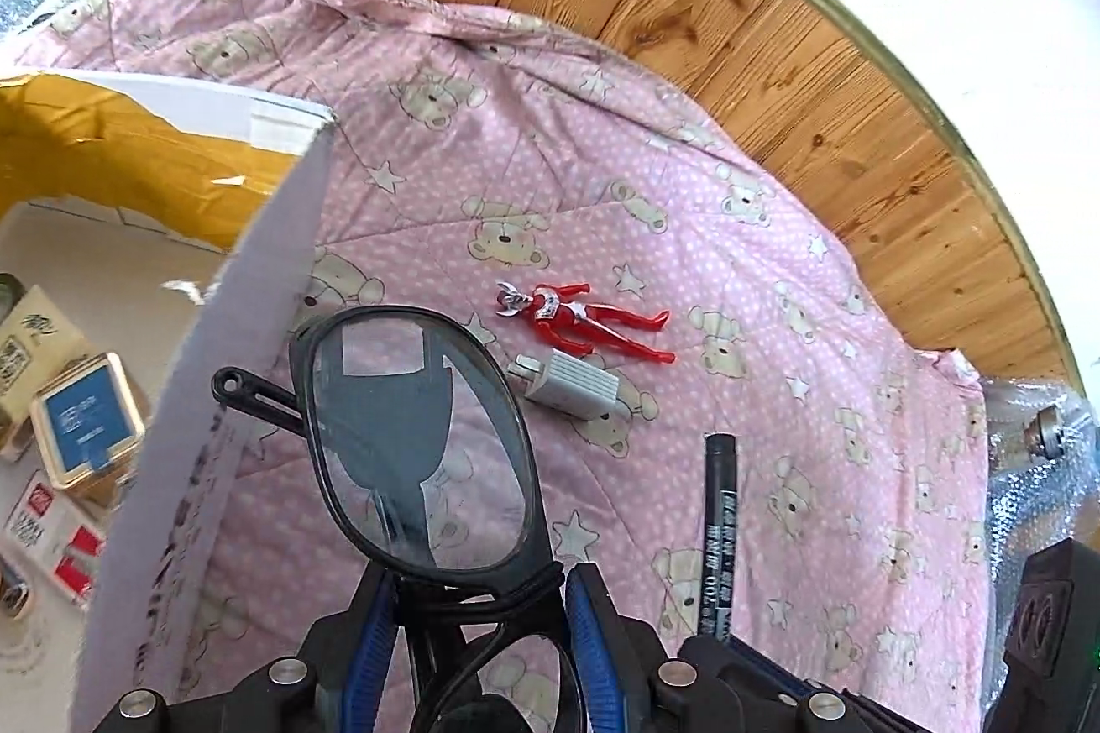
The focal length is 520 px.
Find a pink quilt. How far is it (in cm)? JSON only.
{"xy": [503, 146], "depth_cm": 32.4}
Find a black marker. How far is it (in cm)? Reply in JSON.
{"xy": [722, 464], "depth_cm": 18.8}
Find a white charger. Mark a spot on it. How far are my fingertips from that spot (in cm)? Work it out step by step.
Where the fingertips would meet: at (480, 573), depth: about 13.1 cm
White charger: at (568, 384), depth: about 26.9 cm
Ahead = object depth - fingertip depth = 26.9 - 13.1 = 13.8 cm
Right of the fingertips: about 4.6 cm
Down from the fingertips: about -6.4 cm
Total distance = sqrt(ahead^2 + right^2 + down^2) = sqrt(13.8^2 + 4.6^2 + (-6.4)^2) = 15.9 cm
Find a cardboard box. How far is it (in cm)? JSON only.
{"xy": [111, 191], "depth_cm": 20.2}
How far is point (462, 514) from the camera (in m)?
0.109
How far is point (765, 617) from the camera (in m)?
0.297
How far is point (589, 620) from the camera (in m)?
0.096
